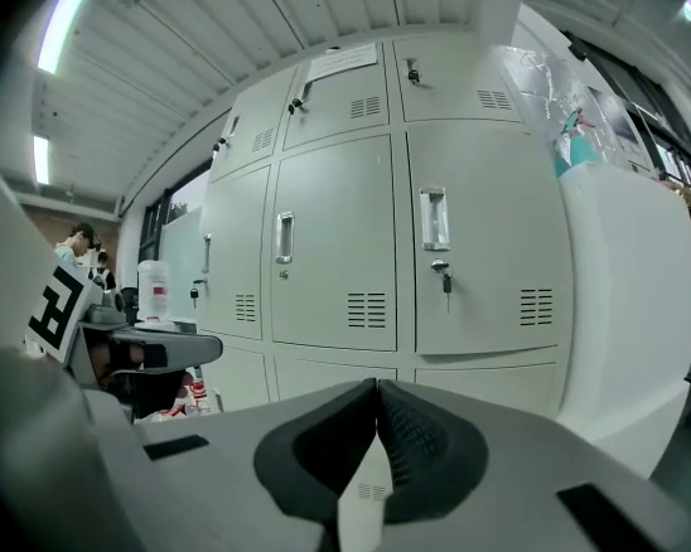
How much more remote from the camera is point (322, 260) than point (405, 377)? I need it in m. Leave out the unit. 0.075
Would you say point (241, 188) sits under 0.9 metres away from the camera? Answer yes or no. Yes.
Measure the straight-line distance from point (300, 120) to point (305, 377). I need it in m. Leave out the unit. 0.621
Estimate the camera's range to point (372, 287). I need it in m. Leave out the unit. 0.325
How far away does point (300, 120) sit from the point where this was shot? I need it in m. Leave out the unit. 0.429
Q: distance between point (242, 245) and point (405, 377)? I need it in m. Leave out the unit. 0.463
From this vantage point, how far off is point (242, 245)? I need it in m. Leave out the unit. 0.451
